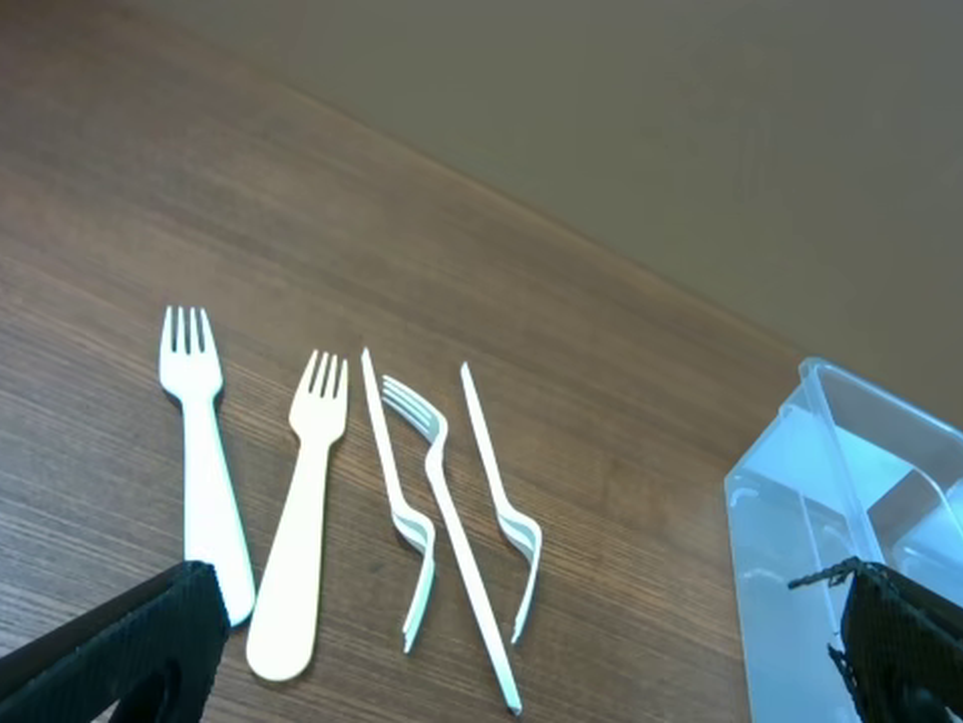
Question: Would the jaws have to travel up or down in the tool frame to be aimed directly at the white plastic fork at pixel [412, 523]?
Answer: For pointing at the white plastic fork at pixel [412, 523], the required vertical shift in gripper coordinates is down.

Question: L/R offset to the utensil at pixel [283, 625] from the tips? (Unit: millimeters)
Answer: The sideways correction needed to align the end effector with the utensil at pixel [283, 625] is 91mm left.

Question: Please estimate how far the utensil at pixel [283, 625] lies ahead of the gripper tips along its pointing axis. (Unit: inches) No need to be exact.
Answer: The axial distance from the jaws to the utensil at pixel [283, 625] is 4in.

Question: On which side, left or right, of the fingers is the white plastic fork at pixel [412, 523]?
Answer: Horizontally, the white plastic fork at pixel [412, 523] is offset from the gripper to the left.

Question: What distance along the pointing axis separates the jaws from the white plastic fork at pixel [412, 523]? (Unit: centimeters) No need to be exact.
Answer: Ignoring sideways offset, the white plastic fork at pixel [412, 523] is ahead of the fingertips along the approach axis by 16cm.

